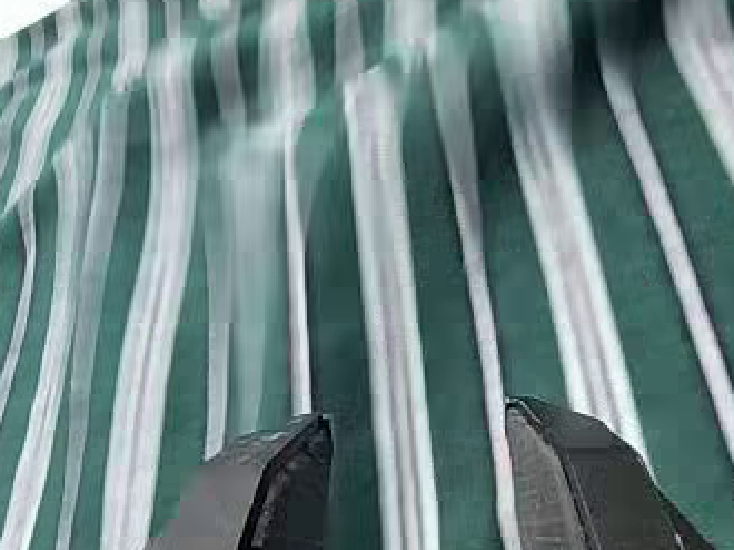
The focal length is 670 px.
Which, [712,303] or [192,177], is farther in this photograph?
[192,177]

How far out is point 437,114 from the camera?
19.6cm

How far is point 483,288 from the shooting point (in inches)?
6.72

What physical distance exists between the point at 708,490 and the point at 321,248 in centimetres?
11.6

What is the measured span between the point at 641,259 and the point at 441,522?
7.5cm

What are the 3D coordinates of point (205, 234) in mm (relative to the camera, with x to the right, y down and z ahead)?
(-53, -12, 228)

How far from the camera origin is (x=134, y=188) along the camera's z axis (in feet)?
0.85

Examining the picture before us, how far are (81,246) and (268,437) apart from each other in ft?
0.65

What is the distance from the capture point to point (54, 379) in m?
0.23

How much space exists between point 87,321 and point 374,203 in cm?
11.2

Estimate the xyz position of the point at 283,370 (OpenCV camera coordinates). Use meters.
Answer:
(-0.023, 0.026, 0.182)

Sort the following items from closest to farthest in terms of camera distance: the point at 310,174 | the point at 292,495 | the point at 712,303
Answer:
the point at 292,495, the point at 712,303, the point at 310,174

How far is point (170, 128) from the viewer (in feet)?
0.87

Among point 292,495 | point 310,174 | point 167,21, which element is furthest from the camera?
point 167,21

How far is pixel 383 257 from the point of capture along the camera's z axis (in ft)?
0.61

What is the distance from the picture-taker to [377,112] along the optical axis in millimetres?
206

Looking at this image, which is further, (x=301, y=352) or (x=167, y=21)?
(x=167, y=21)

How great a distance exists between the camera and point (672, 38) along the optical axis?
0.18m

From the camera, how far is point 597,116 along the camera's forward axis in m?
0.18

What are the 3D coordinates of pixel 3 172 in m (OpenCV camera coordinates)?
(-0.164, -0.044, 0.320)

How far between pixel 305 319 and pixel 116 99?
0.15 metres
